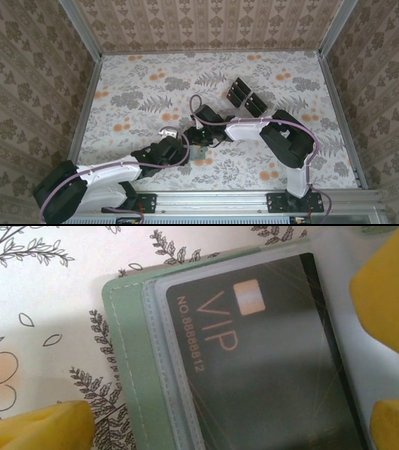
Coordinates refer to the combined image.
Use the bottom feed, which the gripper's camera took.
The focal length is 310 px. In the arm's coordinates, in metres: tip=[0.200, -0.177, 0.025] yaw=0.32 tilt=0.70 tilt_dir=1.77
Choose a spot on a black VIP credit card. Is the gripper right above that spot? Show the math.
Black VIP credit card: at (274, 380)
Going straight down, the gripper lands at: (242, 411)
Offset right in the picture: about 0.010 m
Offset up in the picture: about 0.009 m
Picture right, in the arm's axes = (cos(yaw), sin(yaw)) = (cos(0.32), sin(0.32)) = (0.949, 0.315)
Picture up, in the arm's axes = (-sin(yaw), cos(yaw)) = (-0.315, 0.949)
Move = offset right * picture right + offset up * picture up = 0.010 * (0.949, 0.315) + 0.009 * (-0.315, 0.949) = (0.007, 0.012) m
New position = tip + move = (0.200, -0.177) + (0.007, 0.012) = (0.207, -0.165) m
Distance to move = sqrt(0.007^2 + 0.012^2) = 0.014 m
Lined up (within 0.02 m)? 0.014 < 0.02, so yes
